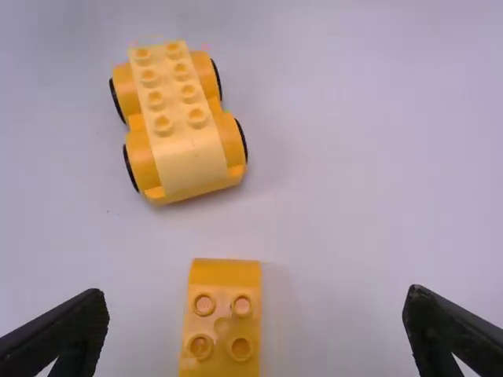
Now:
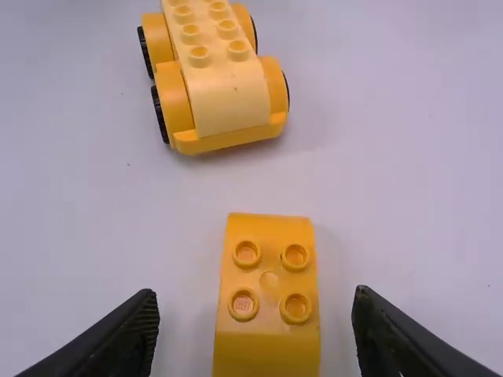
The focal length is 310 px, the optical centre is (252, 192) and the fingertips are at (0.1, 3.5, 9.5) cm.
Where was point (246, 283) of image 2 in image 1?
[202, 329]
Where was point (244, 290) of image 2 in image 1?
[201, 336]
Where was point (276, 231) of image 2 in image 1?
[227, 286]
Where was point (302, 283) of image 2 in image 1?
[247, 328]
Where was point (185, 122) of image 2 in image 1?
[153, 178]
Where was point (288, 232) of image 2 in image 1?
[237, 286]
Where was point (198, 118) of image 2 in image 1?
[163, 179]
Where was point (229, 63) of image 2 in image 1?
[189, 130]
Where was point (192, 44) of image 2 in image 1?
[156, 111]
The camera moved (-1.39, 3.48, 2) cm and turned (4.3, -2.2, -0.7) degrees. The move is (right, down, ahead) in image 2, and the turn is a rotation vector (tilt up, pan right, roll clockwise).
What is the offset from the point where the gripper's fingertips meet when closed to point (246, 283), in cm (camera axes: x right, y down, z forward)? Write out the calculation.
Same point in image 1: (202, 329)
Lens distortion: small
Corrected for the turn = (202, 329) rotated by (-4.3, 2.2, 0.7) degrees = (211, 356)
Disparity in y = 356 − 283 = 73 px
Pixels from centre = 356 − 192 = 164 px
Depth = (focal length × move down − pixels from centre × move ahead) ÷ disparity = (310 × 3.48 − 164 × 2) ÷ 73 = (1078.8 − 328) ÷ 73 = 750.8 ÷ 73 = 10.3 cm
Right of the camera = (x − centre x) × depth ÷ focal length = (246 − 252) × 10.3 ÷ 310 = -0.2 cm
Down from the camera = (y − centre y) × depth ÷ focal length = (283 − 192) × 10.3 ÷ 310 = 3.0 cm
Offset = (right, down, depth) − fingertips = (-0.2, 3.0, 10.3) − (0.1, 3.5, 9.5) = (-0.3, -0.5, 0.8) cm
Would the fingertips close on that exact spot? maybe
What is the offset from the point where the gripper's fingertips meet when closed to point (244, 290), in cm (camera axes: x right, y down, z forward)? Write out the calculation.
Same point in image 1: (201, 336)
Lens distortion: small
Corrected for the turn = (201, 336) rotated by (-4.3, 2.2, 0.7) degrees = (209, 364)
Disparity in y = 364 − 290 = 74 px
Pixels from centre = 364 − 192 = 172 px
Depth = (focal length × move down − pixels from centre × move ahead) ÷ disparity = (310 × 3.48 − 172 × 2) ÷ 74 = (1078.8 − 344) ÷ 74 = 734.8 ÷ 74 = 9.9 cm
Right of the camera = (x − centre x) × depth ÷ focal length = (244 − 252) × 9.9 ÷ 310 = -0.3 cm
Down from the camera = (y − centre y) × depth ÷ focal length = (290 − 192) × 9.9 ÷ 310 = 3.1 cm
Offset = (right, down, depth) − fingertips = (-0.3, 3.1, 9.9) − (0.1, 3.5, 9.5) = (-0.4, -0.4, 0.4) cm
Would the fingertips close on that exact spot? maybe
